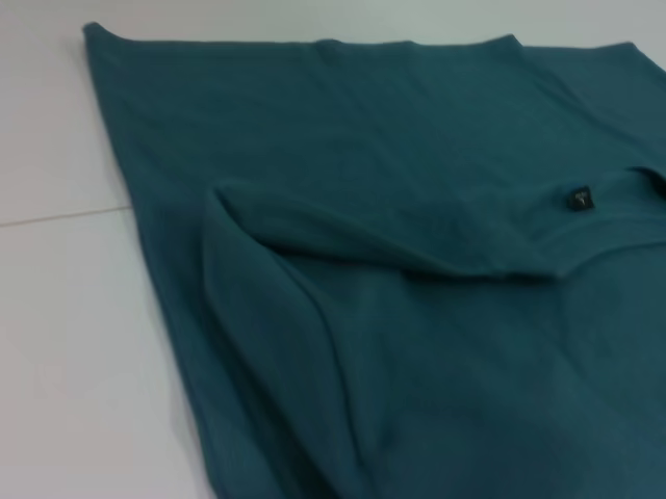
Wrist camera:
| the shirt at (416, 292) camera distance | 12 in |
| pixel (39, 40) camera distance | 18 in |
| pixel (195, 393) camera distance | 10 in |
